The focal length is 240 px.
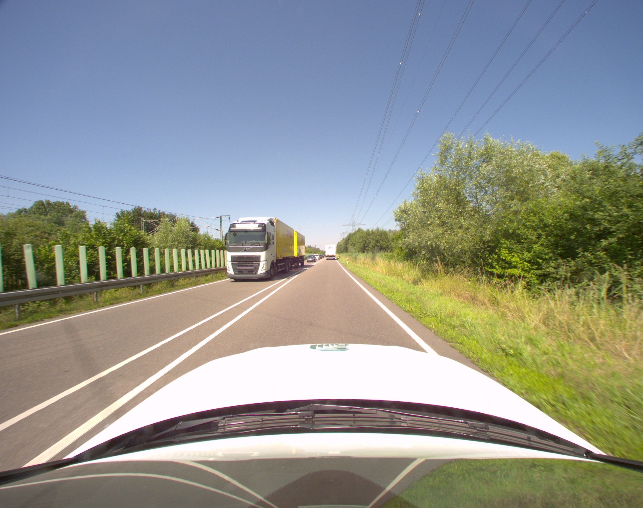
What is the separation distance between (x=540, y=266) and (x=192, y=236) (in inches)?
835

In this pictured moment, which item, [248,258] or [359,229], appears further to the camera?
[359,229]

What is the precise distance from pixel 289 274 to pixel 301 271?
8.14 feet

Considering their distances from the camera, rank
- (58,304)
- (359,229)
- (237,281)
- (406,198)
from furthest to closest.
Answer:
(359,229) > (406,198) > (237,281) > (58,304)

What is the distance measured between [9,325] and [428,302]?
34.1ft

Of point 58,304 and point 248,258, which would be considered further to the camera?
point 248,258

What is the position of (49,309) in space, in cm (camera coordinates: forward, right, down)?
(701, -804, 165)

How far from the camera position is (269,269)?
14.8m

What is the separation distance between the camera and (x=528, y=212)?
811cm

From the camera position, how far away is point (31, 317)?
6.10 meters

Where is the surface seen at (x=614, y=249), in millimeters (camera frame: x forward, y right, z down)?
(5450, 6531, -71)

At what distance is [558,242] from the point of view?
6.87 meters

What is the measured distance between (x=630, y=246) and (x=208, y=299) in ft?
38.1

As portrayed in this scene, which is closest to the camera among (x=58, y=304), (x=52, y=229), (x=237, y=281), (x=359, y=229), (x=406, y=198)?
(x=58, y=304)

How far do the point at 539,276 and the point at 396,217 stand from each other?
13299mm

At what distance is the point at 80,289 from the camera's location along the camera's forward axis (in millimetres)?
7546

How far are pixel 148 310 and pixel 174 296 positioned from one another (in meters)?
2.60

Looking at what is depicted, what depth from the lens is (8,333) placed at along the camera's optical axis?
4.97 m

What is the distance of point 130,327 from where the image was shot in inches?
207

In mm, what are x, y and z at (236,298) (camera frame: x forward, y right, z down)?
(8633, -3211, 1630)

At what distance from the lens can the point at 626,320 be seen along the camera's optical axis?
3677 mm

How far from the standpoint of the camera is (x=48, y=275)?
9.12 m

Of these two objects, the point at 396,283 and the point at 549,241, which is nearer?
the point at 549,241
